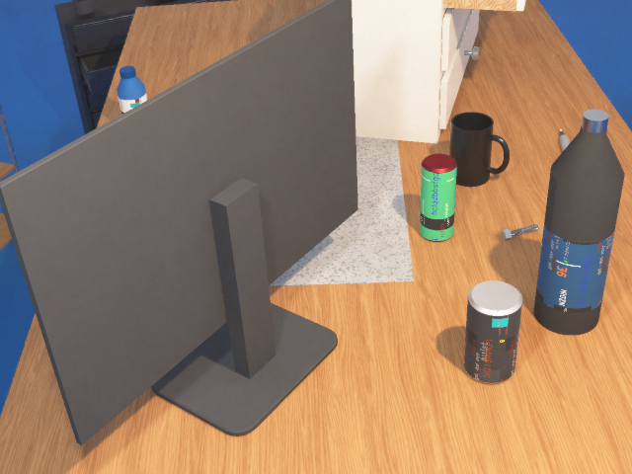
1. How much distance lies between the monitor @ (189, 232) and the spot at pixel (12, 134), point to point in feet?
I get 7.6 ft.
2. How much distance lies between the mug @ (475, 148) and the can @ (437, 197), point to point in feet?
I get 0.6 ft.
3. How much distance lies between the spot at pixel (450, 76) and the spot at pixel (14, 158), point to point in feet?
I get 4.6 ft.
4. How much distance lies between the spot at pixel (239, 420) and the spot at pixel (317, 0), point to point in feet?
I get 4.7 ft.
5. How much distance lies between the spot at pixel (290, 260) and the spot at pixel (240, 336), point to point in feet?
I get 0.4 ft.
